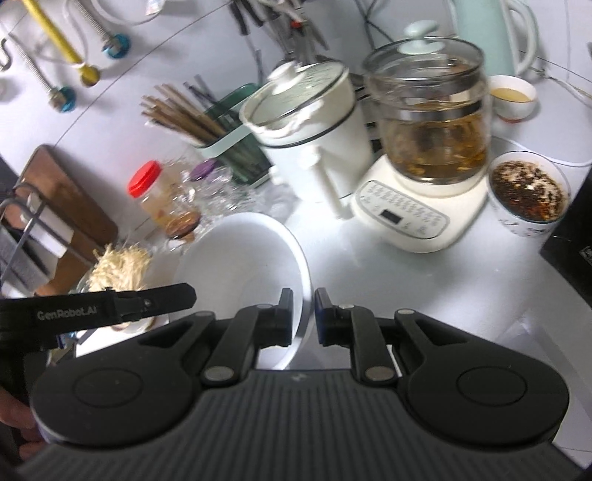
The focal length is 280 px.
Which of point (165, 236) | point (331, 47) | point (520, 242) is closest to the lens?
point (520, 242)

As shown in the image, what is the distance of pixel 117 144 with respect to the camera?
474mm

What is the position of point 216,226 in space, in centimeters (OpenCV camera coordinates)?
(-5.5, -0.2, 17.4)

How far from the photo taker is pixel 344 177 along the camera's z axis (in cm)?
40.6

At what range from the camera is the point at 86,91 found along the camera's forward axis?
14.80 inches

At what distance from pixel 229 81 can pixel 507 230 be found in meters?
0.57

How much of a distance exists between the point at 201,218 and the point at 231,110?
0.823 ft

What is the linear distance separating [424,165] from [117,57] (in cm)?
57.1

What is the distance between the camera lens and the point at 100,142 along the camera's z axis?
0.45 metres

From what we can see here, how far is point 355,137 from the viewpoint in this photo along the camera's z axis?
0.38 meters

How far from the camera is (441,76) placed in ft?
0.67

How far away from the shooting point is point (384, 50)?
269 mm

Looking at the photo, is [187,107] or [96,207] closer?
[187,107]

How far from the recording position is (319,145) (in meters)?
0.36

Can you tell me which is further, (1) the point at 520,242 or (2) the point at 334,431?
(1) the point at 520,242

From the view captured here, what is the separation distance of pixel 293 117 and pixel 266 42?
0.867ft

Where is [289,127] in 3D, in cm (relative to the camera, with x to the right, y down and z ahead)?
(-1.4, -13.1, 33.6)

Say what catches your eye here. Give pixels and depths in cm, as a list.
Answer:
- tea maker (426,148): 27.6 cm
